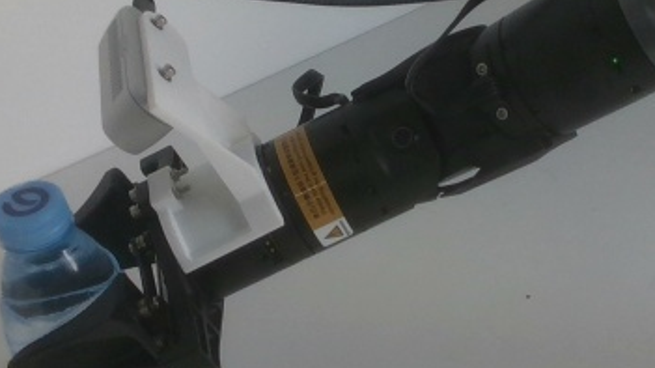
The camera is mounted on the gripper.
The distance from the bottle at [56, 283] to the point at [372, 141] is 14.0 cm.
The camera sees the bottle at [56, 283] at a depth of 34.6 cm.
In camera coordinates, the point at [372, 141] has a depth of 33.7 cm.
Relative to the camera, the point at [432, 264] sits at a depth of 54.3 cm.
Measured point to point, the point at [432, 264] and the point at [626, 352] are 13.0 cm apart.
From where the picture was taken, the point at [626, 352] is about 47.7 cm away.
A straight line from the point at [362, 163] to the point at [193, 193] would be 7.9 cm long.
